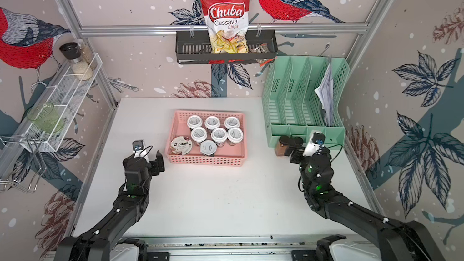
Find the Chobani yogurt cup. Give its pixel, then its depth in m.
(181, 145), 0.993 m
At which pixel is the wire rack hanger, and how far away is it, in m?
(18, 162), 0.685 m
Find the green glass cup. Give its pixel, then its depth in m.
(44, 114), 0.703 m
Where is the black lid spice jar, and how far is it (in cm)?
(72, 50), 79.6 cm
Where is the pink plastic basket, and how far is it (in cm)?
(198, 137), 99.7 cm
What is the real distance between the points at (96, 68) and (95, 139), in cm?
38.7
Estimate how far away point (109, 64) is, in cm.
109.7
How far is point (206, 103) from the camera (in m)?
1.258
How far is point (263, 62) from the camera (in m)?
0.911
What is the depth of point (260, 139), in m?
1.076
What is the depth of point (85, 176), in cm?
101.4
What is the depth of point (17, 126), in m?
0.668
